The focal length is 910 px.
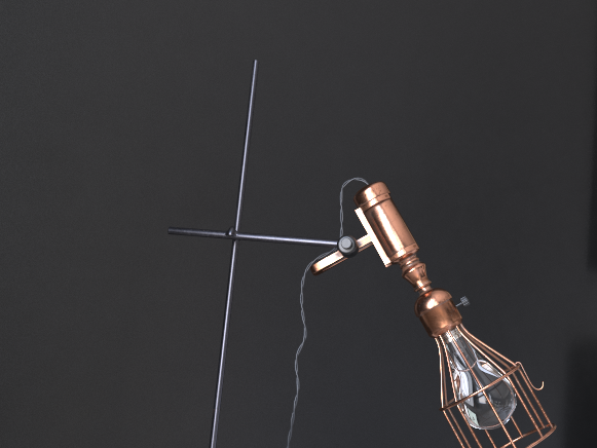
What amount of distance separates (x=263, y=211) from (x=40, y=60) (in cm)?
66

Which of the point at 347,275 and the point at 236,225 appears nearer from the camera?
the point at 236,225

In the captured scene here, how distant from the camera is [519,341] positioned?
8.62ft

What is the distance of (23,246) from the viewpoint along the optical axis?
220 centimetres

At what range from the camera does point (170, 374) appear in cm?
229

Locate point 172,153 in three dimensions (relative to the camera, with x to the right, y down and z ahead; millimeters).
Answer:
(-317, -179, 2331)

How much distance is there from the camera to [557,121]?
2.74 meters

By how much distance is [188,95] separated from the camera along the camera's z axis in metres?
2.36

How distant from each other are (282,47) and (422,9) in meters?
0.46

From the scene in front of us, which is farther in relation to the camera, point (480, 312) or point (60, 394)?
point (480, 312)

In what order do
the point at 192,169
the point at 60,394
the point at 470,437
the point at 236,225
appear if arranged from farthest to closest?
the point at 470,437 > the point at 192,169 > the point at 60,394 > the point at 236,225

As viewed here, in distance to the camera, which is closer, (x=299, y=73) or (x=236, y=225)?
(x=236, y=225)

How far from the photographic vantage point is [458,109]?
262cm

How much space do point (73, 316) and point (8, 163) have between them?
0.39 meters

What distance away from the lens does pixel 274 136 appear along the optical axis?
2.43 metres

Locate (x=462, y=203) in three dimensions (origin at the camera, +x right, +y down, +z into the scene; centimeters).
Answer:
(47, -6, 260)

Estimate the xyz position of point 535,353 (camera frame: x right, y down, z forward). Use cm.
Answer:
(70, 38, 264)

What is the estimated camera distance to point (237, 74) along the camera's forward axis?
2.41 m

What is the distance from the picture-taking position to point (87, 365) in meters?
2.22

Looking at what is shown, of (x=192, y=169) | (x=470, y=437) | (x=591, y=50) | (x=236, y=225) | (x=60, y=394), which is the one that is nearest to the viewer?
(x=236, y=225)

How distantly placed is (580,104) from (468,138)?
43 centimetres

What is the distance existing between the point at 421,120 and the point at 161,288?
87 centimetres

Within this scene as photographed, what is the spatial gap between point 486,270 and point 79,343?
114cm
